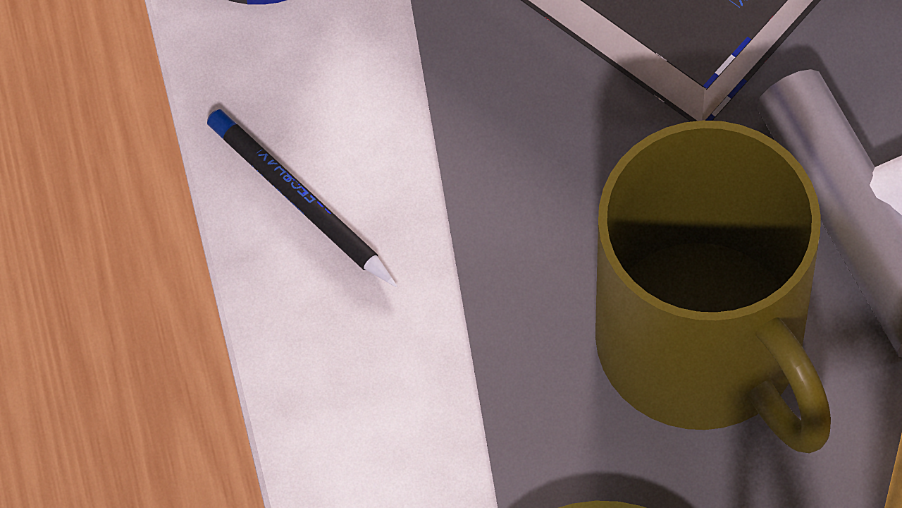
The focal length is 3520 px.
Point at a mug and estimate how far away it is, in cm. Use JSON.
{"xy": [713, 254], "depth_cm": 128.4}
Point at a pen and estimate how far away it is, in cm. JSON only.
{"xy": [298, 195], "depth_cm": 129.6}
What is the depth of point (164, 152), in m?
2.294
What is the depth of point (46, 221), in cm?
227.5
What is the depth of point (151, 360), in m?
2.231
